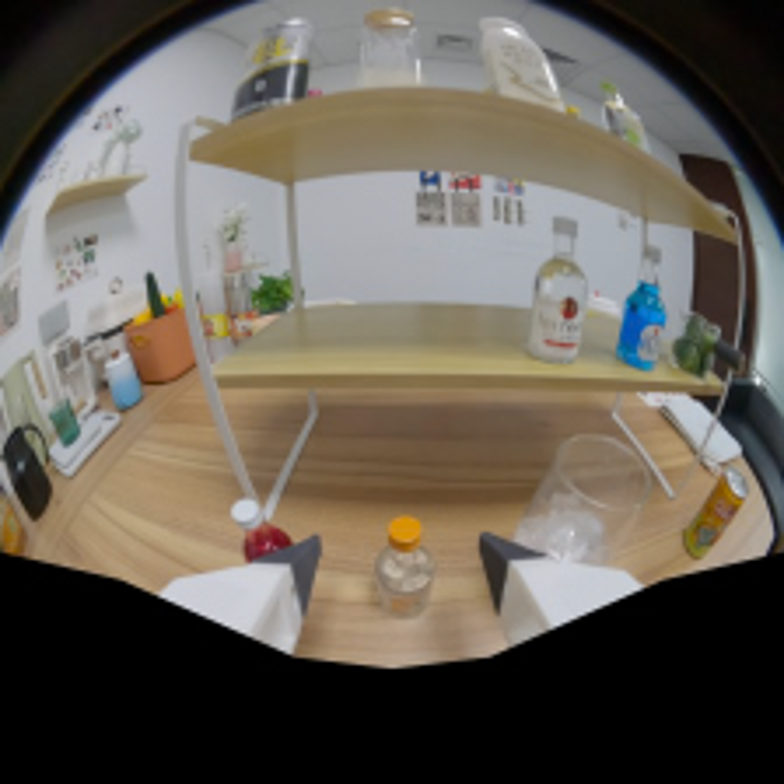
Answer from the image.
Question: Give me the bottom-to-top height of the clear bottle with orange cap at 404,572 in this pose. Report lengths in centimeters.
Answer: It's 9.8 cm tall.

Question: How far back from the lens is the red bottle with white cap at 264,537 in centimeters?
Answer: Somewhere near 16.9 cm.

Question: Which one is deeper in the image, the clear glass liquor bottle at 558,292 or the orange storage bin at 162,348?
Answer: Farther: the orange storage bin

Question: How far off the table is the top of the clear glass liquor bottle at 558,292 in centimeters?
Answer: It reaches 25.1 cm.

